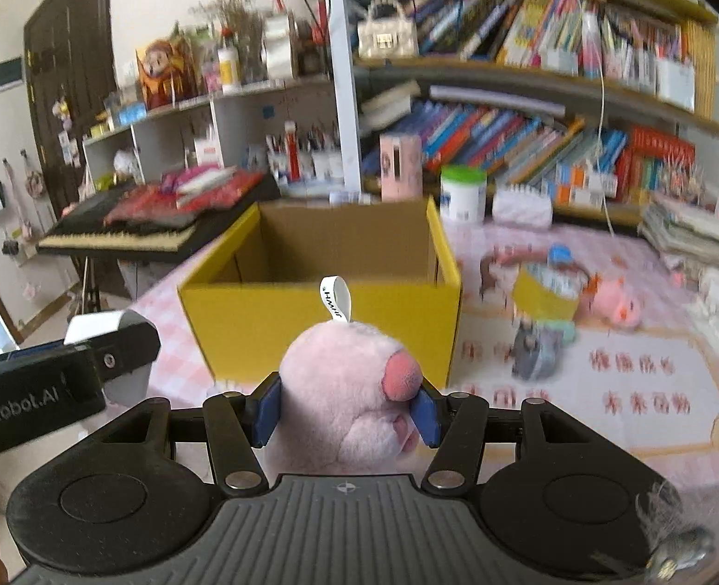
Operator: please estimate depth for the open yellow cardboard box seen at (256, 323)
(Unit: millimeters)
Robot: 291 millimeters.
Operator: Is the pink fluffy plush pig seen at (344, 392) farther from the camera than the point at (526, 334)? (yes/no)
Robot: No.
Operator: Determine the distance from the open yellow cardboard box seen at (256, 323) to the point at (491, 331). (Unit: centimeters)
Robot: 26.3 centimeters.
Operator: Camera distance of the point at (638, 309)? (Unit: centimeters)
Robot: 34.0 centimeters.
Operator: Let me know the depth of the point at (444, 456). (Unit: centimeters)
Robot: 6.5 centimeters.
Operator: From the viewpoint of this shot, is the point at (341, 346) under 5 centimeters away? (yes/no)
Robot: No.
